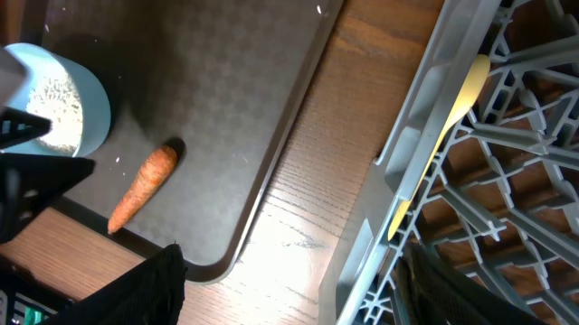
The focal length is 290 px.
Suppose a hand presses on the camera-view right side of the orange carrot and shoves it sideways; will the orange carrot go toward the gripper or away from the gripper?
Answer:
Away from the gripper
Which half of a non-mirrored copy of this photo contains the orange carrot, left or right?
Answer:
Left
